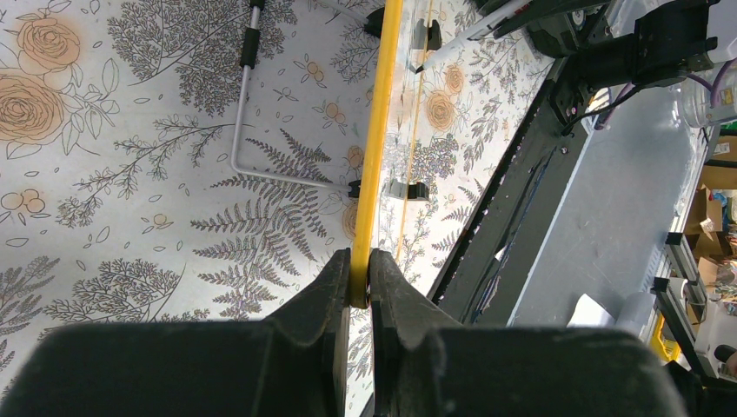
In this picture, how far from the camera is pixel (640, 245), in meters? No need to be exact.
Pixel (640, 245) appears at a camera distance of 0.70 meters.
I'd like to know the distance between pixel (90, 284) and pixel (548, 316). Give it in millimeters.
The straight-line distance between pixel (90, 284) and pixel (548, 316) is 525 millimeters.
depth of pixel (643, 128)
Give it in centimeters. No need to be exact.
The camera sees pixel (643, 128) at a depth of 69 centimeters.
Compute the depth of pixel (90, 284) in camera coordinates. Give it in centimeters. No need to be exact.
Looking through the camera, pixel (90, 284) is about 22 centimeters away.
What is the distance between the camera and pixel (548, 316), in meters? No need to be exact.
Pixel (548, 316) appears at a camera distance of 0.52 meters.
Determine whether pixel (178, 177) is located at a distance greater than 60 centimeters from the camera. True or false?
False.
